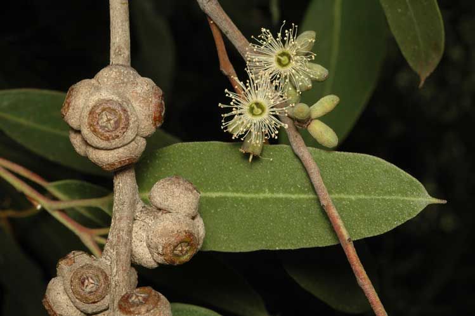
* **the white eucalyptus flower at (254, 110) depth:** 27 cm
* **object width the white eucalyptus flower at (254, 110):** 2 cm
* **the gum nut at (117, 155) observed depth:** 24 cm
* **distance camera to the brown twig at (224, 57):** 27 cm
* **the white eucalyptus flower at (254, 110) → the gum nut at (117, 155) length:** 5 cm
